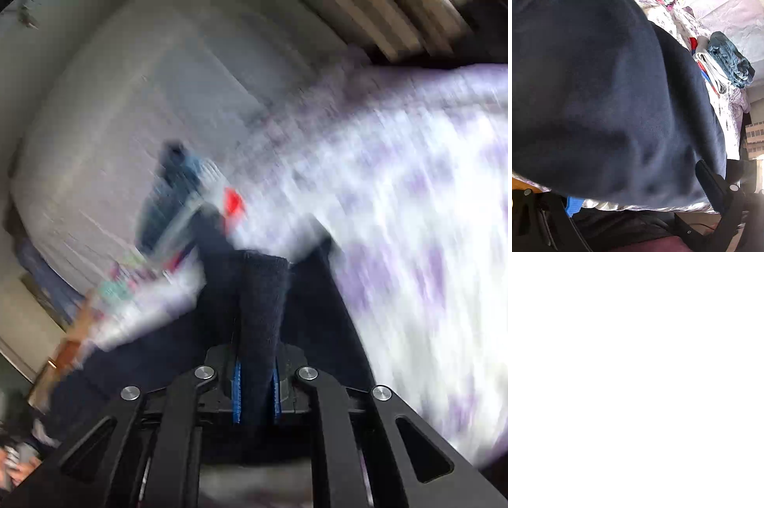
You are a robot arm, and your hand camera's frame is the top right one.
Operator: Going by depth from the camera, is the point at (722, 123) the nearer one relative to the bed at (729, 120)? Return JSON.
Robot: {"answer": true}
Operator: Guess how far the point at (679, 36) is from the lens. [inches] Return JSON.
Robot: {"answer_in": 12.3}
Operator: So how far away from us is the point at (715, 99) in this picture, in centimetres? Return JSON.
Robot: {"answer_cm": 41.3}
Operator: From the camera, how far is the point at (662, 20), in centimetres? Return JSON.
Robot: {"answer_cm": 23.6}
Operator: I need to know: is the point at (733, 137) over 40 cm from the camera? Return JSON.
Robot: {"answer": true}
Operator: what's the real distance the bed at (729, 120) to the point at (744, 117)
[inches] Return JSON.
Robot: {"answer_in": 19.7}
